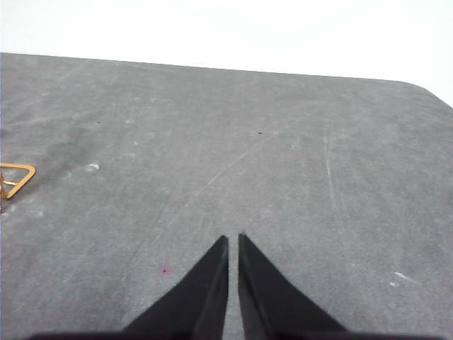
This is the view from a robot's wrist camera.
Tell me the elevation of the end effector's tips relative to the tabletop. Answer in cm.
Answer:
11.6 cm
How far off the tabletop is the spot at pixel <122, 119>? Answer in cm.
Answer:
0.0 cm
